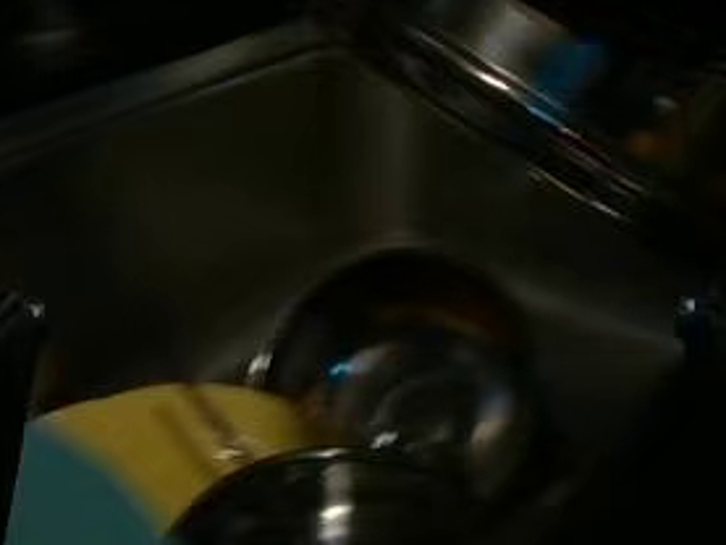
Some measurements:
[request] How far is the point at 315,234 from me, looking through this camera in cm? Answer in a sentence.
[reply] It's roughly 75.1cm from the lens.
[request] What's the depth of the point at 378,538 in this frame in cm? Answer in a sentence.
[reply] That's 48.1cm.
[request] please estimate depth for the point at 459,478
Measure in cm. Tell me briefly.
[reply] Somewhere near 56.2cm.
